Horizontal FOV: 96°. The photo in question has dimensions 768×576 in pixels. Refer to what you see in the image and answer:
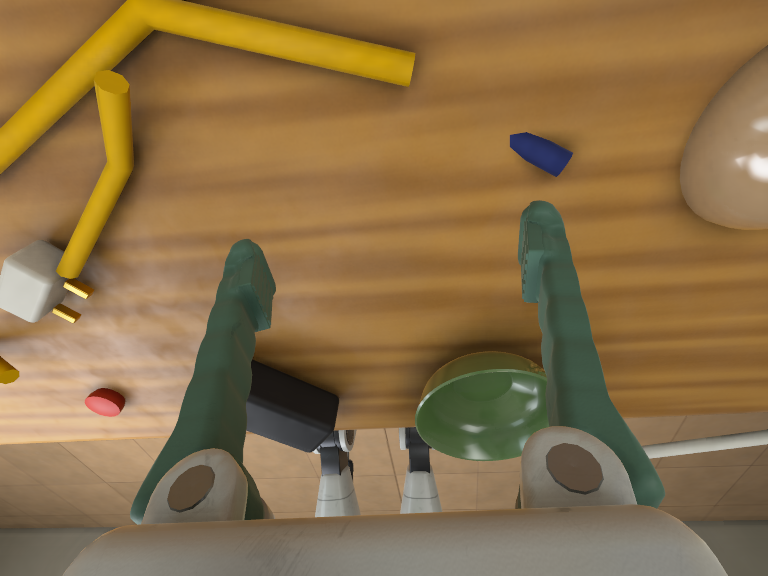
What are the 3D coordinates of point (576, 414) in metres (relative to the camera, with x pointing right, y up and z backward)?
(0.042, -0.028, -0.076)

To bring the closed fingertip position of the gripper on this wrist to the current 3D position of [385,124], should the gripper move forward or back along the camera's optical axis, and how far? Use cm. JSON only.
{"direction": "forward", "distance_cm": 6.3}

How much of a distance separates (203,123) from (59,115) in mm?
94

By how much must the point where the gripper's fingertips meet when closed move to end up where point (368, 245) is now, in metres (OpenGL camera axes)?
(-0.016, 0.016, -0.118)

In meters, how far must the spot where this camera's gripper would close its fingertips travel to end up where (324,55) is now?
0.125

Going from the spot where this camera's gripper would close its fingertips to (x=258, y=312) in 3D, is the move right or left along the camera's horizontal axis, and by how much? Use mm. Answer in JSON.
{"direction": "left", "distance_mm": 57}

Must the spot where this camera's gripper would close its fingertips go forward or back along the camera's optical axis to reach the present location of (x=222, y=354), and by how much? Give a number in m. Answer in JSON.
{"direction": "back", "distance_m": 0.064}

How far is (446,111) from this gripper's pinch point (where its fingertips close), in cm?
12.0

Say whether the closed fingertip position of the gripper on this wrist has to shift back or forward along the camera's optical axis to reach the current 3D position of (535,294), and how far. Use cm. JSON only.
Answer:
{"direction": "back", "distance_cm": 3.5}

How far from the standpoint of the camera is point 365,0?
0.201m

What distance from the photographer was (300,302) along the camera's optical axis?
0.332m

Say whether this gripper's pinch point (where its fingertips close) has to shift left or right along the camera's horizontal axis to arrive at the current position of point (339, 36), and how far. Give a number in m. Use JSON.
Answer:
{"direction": "left", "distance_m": 0.029}

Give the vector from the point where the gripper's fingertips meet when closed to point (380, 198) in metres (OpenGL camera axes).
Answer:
(-0.005, 0.050, -0.093)

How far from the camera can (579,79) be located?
0.219m

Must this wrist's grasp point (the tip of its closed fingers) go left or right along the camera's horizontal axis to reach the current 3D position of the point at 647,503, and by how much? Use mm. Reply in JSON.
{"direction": "right", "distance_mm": 46}

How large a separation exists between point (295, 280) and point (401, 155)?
146 mm

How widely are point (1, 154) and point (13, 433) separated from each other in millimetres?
464

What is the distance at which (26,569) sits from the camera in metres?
2.406

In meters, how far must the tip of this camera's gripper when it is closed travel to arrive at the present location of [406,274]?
0.134

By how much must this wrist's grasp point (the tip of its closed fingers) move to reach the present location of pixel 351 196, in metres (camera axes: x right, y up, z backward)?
(-0.028, 0.051, -0.093)
